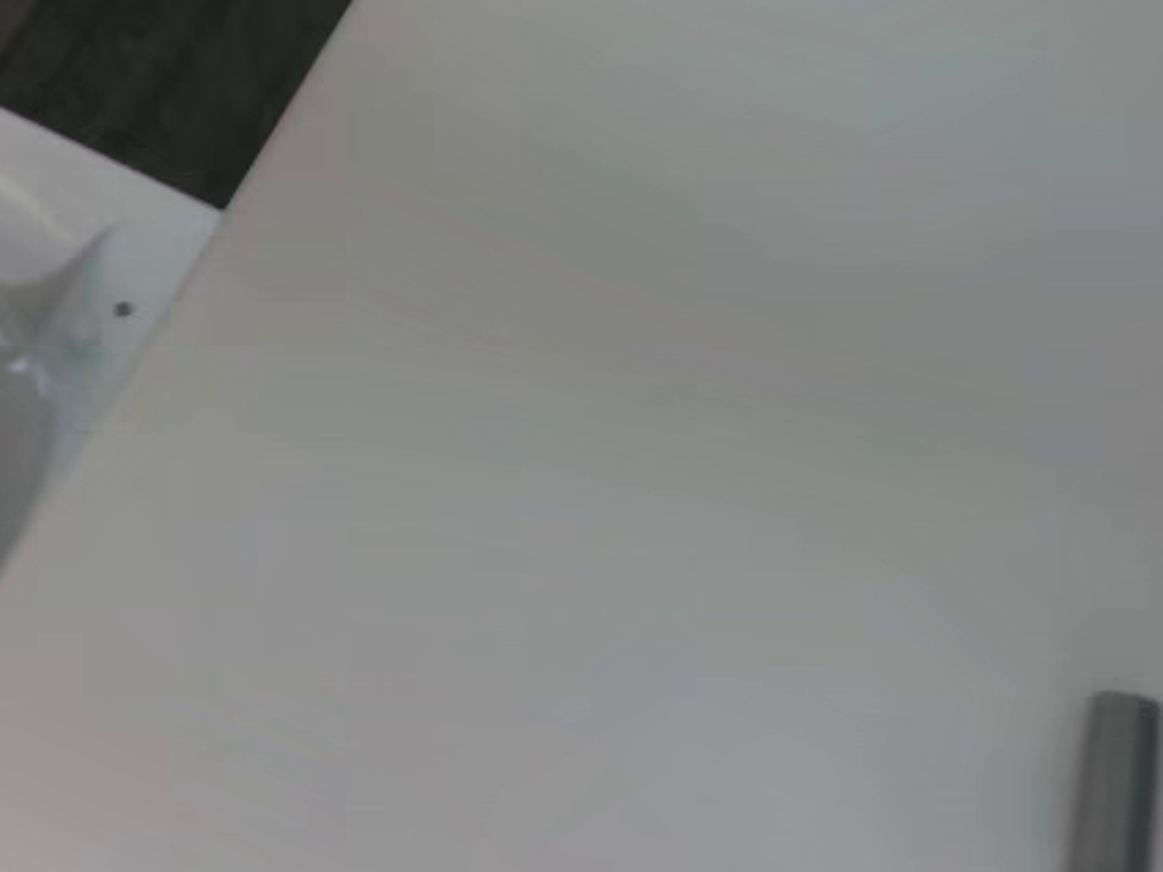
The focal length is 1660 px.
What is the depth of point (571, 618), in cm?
28.8
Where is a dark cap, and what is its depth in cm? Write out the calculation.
Position in the image: (1125, 725)
Edges: (1079, 786), (1155, 794)
Apparent size = sqrt((1155 - 1079)**2 + (794 - 786)**2) = 76 px
True size ~ 1.3 cm
Distance from the camera = focal length * true size / apparent size = 1660 * 1.3 / 76 = 28.4 cm
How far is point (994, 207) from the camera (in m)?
0.32
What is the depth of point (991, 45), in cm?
33.2
